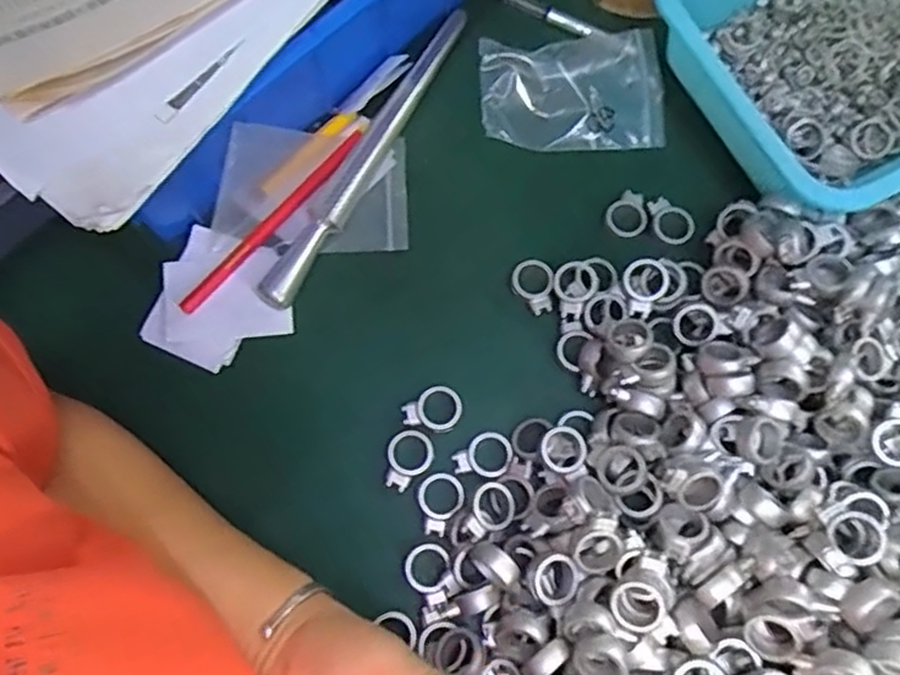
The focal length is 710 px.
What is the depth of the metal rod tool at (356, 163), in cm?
46.8
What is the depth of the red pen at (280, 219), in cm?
46.1
